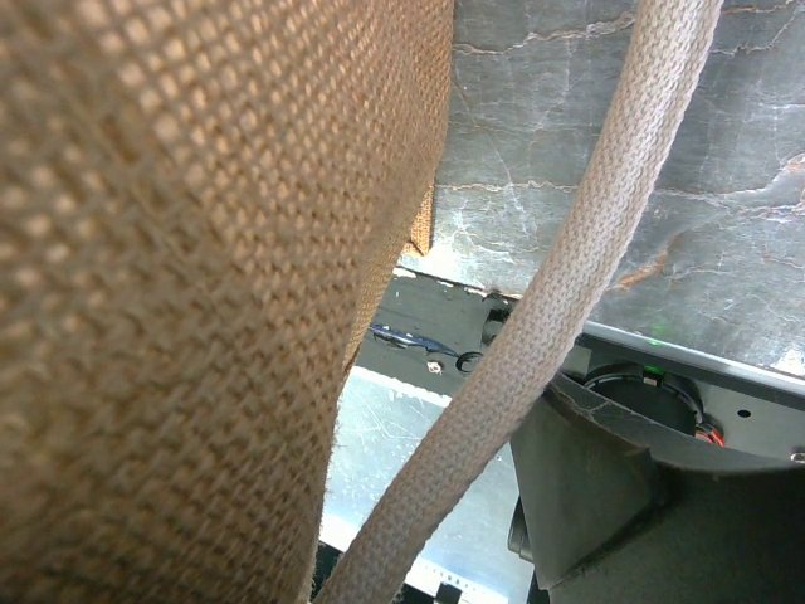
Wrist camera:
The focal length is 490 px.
[request] Is the target, the canvas seen at (190, 252), left or right of where the fingers are?
[reply] Left.
[request] my fingertips and the whitish handle strap seen at (591, 252), less than 4 inches apart? (Y/N)
[reply] Y.
